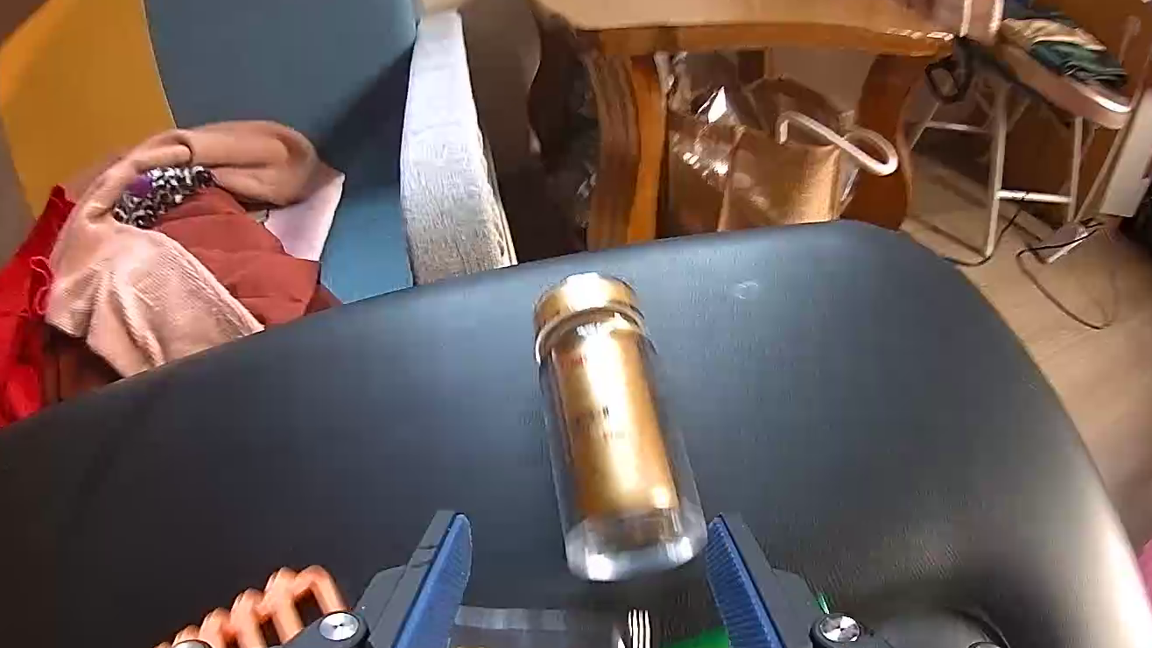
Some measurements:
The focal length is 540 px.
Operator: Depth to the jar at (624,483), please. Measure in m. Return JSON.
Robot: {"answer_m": 0.164}
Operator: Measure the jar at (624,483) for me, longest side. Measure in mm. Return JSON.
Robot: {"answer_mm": 114}
